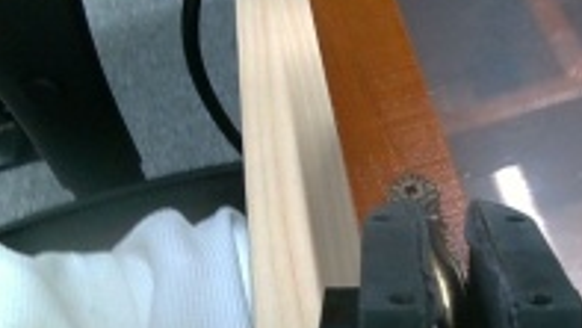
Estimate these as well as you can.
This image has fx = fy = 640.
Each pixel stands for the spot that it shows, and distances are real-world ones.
Next, the distance between the spot at pixel (x=550, y=196) and the spot at pixel (x=48, y=279). Use a full sentence.
Answer: The segment joining the spot at pixel (x=550, y=196) and the spot at pixel (x=48, y=279) has a length of 24.3 cm.
Of the spot at pixel (x=562, y=101) and the spot at pixel (x=187, y=320), which has the smaller depth? Use a full sentence.
Answer: In the comparison between the spot at pixel (x=562, y=101) and the spot at pixel (x=187, y=320), the closer to the camera is the spot at pixel (x=562, y=101).
Which object has the greater depth, the spot at pixel (x=332, y=48) or the spot at pixel (x=48, y=279)? Use a full sentence.
Answer: Of the pair the spot at pixel (x=332, y=48) and the spot at pixel (x=48, y=279), the one farther out is the spot at pixel (x=48, y=279).
Tell me how far into the scene the spot at pixel (x=550, y=196) sits, measured from the camera. Use a full sentence.
Answer: The depth at the spot at pixel (x=550, y=196) is 16.7 cm.
how far away is the spot at pixel (x=255, y=101) from the camera in this shot
Use a full sentence.
Answer: The spot at pixel (x=255, y=101) appears at a camera distance of 27.3 cm.
What's the z-distance of the spot at pixel (x=409, y=101) from the camera? Use a full sentence.
Answer: In this image, the depth of the spot at pixel (x=409, y=101) is roughly 17.2 cm.
Any idea how far the spot at pixel (x=562, y=101) is from the spot at pixel (x=409, y=101)? Use a full sentence.
Answer: The vector from the spot at pixel (x=562, y=101) to the spot at pixel (x=409, y=101) has a length of 4.8 cm.
How long would a straight line from the spot at pixel (x=255, y=101) to the spot at pixel (x=332, y=48) be? Use a full sentence.
Answer: The spot at pixel (x=255, y=101) and the spot at pixel (x=332, y=48) sit about 8.9 cm from each other.
